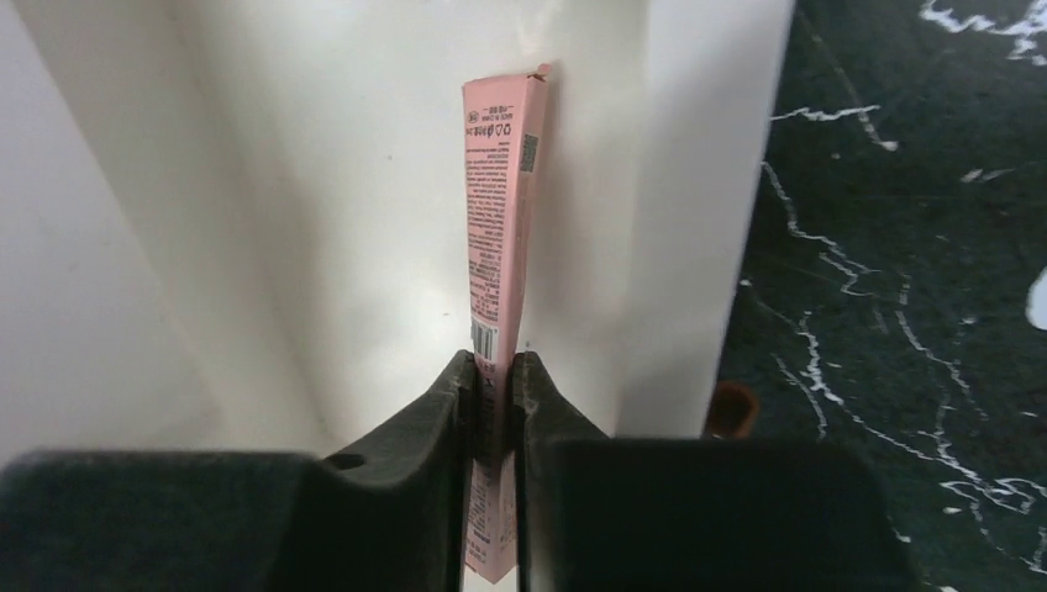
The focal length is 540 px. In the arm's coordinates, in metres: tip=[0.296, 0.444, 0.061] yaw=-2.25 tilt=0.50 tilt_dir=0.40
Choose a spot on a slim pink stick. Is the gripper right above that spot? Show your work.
Slim pink stick: at (500, 234)
Going straight down, the gripper lands at: (544, 297)
Gap right in the image ≈ 0.001 m
Gap up in the image ≈ 0.040 m
Image right, in the arm's axes = (cos(yaw), sin(yaw)) = (cos(-2.25), sin(-2.25)) = (-0.628, -0.778)
Image up, in the arm's axes = (-sin(yaw), cos(yaw)) = (0.778, -0.628)
Move = gap right × image right + gap up × image up = 0.001 × (-0.628, -0.778) + 0.040 × (0.778, -0.628) = (0.030, -0.026) m
New position = tip + move = (0.296, 0.444) + (0.030, -0.026) = (0.326, 0.418) m
Length of the move = √(0.030² + (-0.026)²) = 0.040 m
Lined up (within 0.02 m)? 0.040 ≥ 0.02, so no
